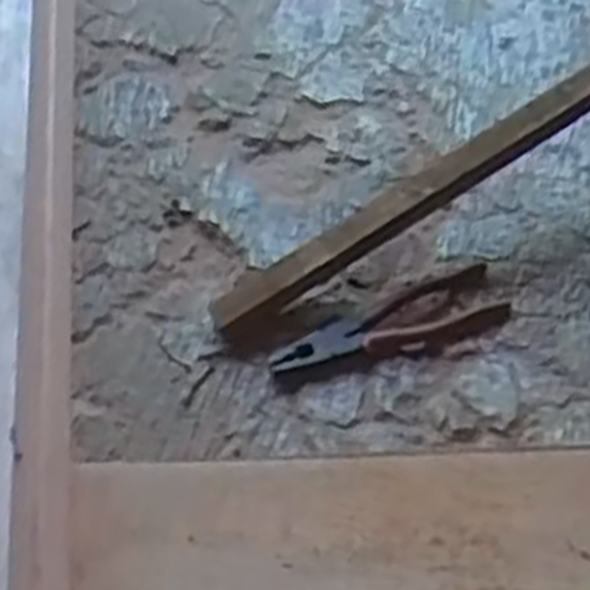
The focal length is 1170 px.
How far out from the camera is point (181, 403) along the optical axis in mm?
920

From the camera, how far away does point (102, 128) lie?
110.8 cm

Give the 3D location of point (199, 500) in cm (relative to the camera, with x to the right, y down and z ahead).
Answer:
(-6.6, 14.2, 80.6)

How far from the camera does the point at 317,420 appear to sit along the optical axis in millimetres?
900

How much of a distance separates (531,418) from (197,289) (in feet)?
0.992

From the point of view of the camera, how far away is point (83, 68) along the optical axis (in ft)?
3.755

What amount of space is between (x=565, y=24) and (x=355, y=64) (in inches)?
8.19

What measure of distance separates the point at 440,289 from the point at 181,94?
1.113 feet

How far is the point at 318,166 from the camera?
1068 mm

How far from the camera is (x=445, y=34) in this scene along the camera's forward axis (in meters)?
1.155

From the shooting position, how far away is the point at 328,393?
91.6 cm

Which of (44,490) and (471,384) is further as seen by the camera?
(471,384)

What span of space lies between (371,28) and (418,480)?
0.546 meters

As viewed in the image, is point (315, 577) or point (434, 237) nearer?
point (315, 577)

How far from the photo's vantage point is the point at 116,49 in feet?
3.842

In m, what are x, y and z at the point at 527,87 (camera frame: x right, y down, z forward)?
(0.218, -0.195, 1.109)

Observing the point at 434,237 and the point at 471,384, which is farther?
the point at 434,237

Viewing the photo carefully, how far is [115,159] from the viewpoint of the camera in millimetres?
1091

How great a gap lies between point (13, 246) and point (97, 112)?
1.100ft

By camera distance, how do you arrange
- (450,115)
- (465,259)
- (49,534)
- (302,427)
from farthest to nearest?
(450,115)
(465,259)
(302,427)
(49,534)

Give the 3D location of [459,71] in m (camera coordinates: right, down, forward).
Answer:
(0.156, -0.211, 1.117)

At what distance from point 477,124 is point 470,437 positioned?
338 mm

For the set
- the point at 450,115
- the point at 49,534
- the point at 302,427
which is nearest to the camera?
the point at 49,534
